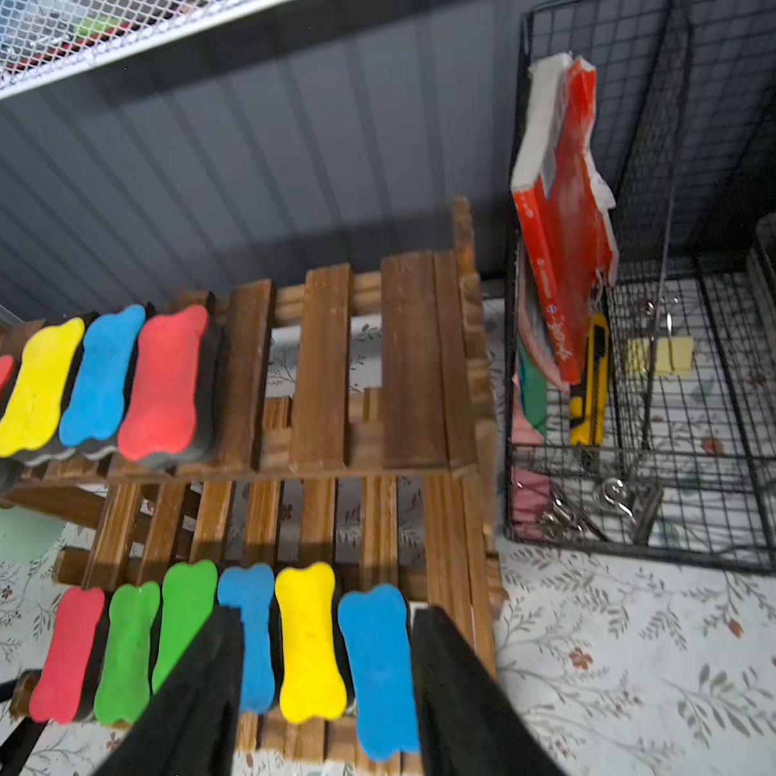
Vertical misalignment, gripper frame, to the red eraser seen at (59,688): how much and which way? Roughly is fine. Don't use digits.
twenty centimetres down
Tell the distance of the fingers tips to the blue eraser seen at (244,591). Roughly is fine. Don't use digits.
nineteen centimetres
fingertips to the yellow eraser seen at (313,685), full move in tool frame pls
Roughly is fine. Don't use digits.
one centimetre to the left, fifteen centimetres down and eight centimetres forward
